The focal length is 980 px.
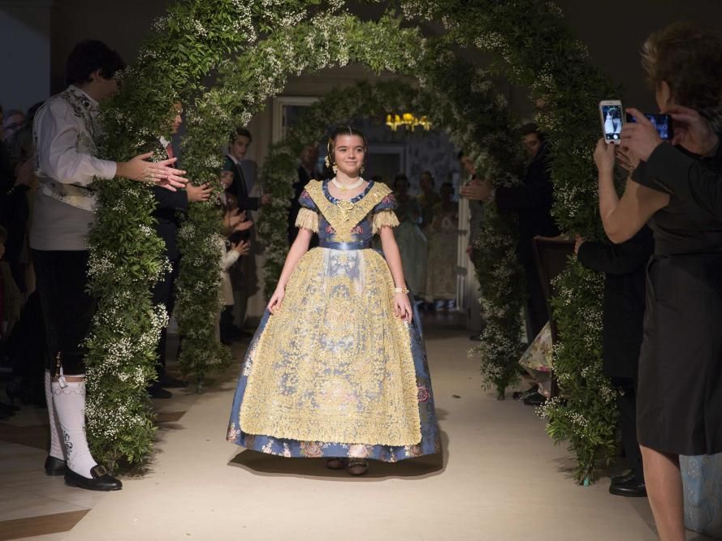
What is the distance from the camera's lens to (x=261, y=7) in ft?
14.6

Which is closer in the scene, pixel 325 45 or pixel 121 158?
pixel 121 158

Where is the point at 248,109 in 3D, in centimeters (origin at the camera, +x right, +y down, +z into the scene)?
(-68, -97, 596)

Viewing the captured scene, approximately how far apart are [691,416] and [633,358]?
47.8 inches

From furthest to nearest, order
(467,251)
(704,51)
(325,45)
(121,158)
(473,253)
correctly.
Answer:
(467,251)
(473,253)
(325,45)
(121,158)
(704,51)

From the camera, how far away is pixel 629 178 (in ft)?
8.92

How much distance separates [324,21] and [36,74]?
3933mm

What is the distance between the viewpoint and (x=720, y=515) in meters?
3.48

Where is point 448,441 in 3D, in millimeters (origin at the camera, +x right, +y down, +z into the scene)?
(455, 888, 5105)

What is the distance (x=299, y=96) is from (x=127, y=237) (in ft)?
20.0

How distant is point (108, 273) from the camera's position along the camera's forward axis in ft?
13.3

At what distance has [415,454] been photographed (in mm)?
4240

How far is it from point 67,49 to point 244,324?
3050mm

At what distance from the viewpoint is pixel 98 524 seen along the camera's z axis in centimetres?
362

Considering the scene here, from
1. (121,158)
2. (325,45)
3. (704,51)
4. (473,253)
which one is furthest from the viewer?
(473,253)

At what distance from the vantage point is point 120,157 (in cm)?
409

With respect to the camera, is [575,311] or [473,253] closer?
[575,311]

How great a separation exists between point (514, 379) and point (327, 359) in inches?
92.1

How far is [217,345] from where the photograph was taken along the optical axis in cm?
652

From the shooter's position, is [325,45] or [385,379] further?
[325,45]

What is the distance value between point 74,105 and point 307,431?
1677 mm

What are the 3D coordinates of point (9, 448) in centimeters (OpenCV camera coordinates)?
(-171, 86, 476)

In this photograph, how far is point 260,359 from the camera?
14.4 feet
